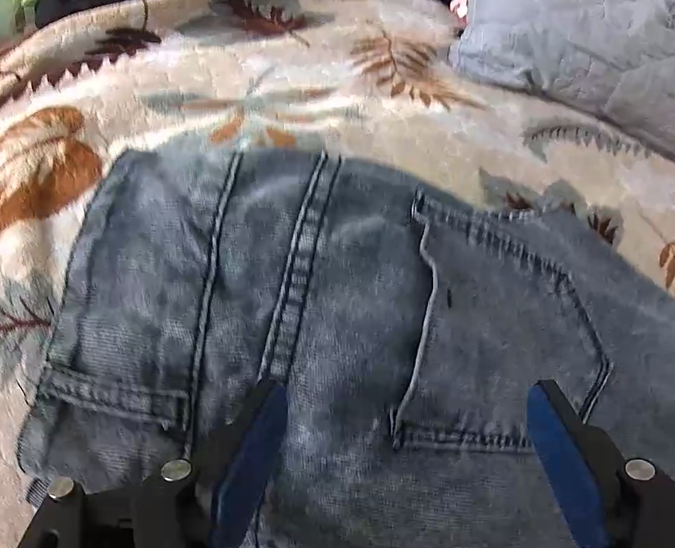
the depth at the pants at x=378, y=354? Depth: 16 cm.
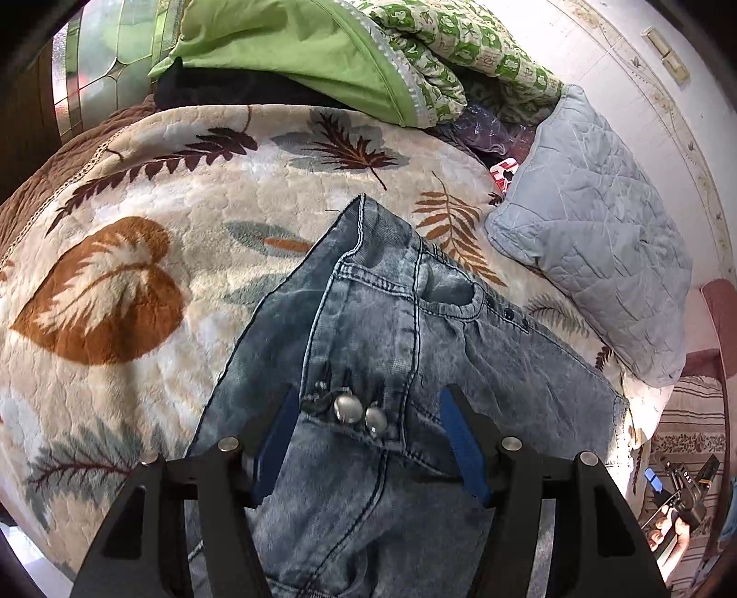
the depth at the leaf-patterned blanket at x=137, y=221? Depth: 14 cm.
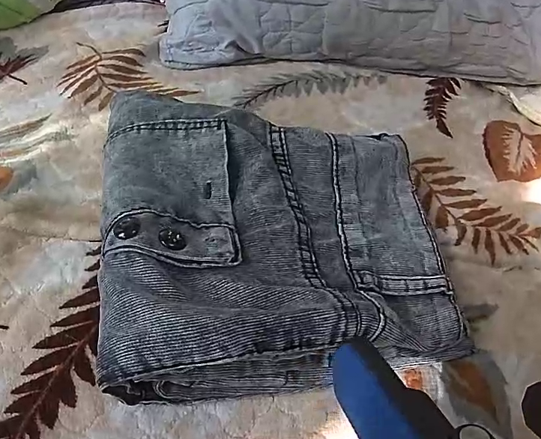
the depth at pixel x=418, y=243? Depth: 29 cm.
